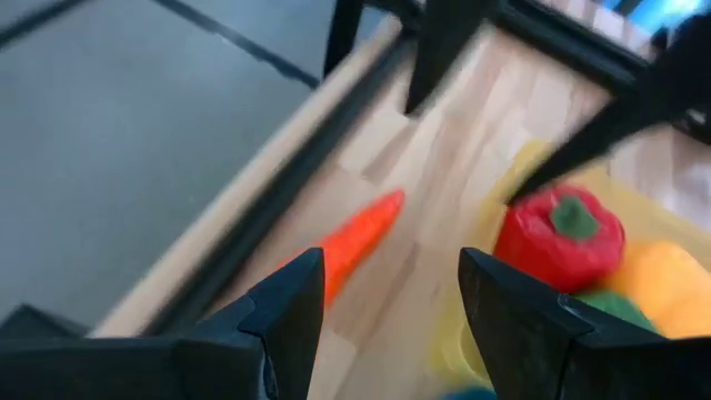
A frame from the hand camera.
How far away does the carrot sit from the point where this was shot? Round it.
The carrot sits 25 centimetres from the camera.
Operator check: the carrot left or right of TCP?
Relative to the end effector, the carrot falls on the left.
